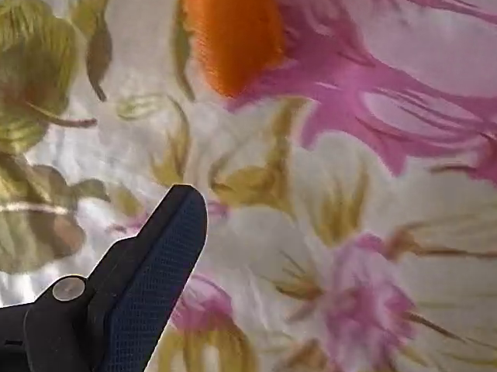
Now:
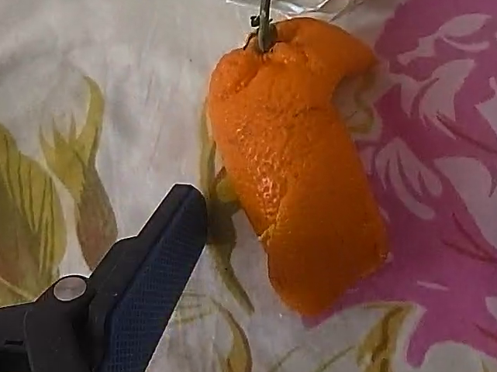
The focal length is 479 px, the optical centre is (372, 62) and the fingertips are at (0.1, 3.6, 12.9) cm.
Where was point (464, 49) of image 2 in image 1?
out of view
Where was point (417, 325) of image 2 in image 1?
[311, 115]
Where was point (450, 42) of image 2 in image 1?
out of view
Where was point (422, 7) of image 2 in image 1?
out of view
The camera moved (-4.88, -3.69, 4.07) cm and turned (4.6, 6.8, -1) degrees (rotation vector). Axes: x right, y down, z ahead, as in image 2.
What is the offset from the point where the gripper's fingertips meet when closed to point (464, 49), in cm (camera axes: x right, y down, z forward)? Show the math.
Match in image 1: out of view, so can't triangulate
Estimated depth: about 13.7 cm
Right of the camera = (x - centre x) * depth / focal length = (464 - 372) * 13.7 / 479 = 2.6 cm
Down from the camera = (y - centre y) * depth / focal length = (49 - 62) * 13.7 / 479 = -0.4 cm
Offset = (right, down, depth) - fingertips = (2.6, -0.4, 13.7) - (0.1, 3.6, 12.9) = (2.5, -4.0, 0.8) cm
Between the fingers? no
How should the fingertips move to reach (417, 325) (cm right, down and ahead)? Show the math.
Match in image 1: (311, 115)
Lens distortion: too large to triangulate
Estimated depth: about 10.5 cm
Right of the camera: about 1.1 cm
Down from the camera: about 6.5 cm
Offset = (right, down, depth) - fingertips = (1.1, 6.5, 10.5) - (0.1, 3.6, 12.9) = (1.0, 2.9, -2.4) cm
Between the fingers? no
